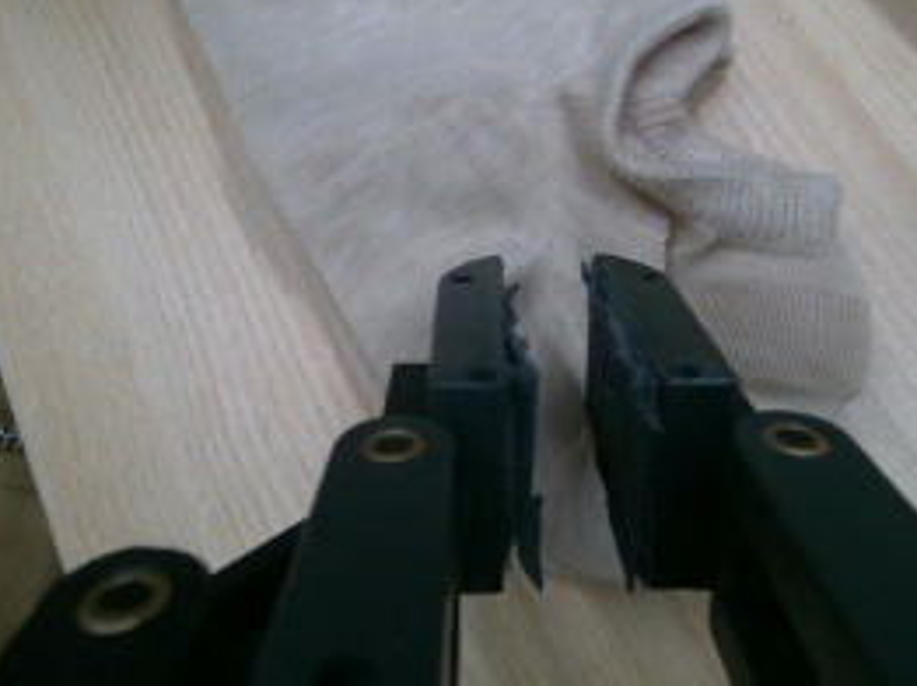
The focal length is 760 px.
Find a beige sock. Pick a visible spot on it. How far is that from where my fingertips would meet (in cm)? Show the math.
Where the fingertips would meet: at (541, 310), depth ≈ 11.2 cm
Beige sock: at (463, 57), depth ≈ 14.4 cm
Forward = object depth − fingertip depth = 14.4 − 11.2 = 3.2 cm
Right of the fingertips ≈ -1.2 cm
Down from the fingertips ≈ -4.6 cm
Straight-line distance = √(forward² + right² + down²) = √(3.2² + (-1.2)² + (-4.6)²) = 5.7 cm
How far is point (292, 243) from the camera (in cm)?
13.9
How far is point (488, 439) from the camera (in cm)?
6.6
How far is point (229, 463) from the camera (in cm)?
12.6
